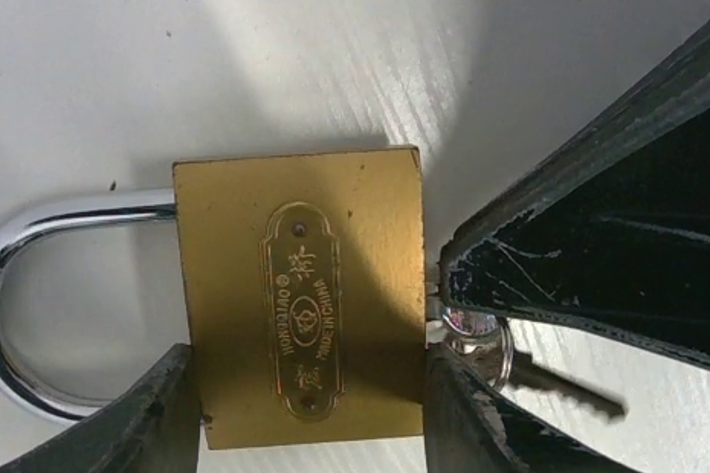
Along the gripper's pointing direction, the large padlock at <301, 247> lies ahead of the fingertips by 0.009 m.
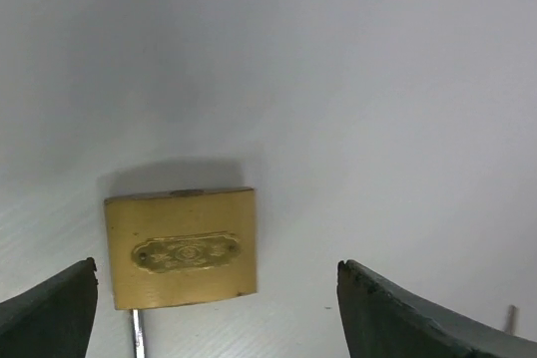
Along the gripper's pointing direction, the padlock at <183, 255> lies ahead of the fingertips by 0.027 m.
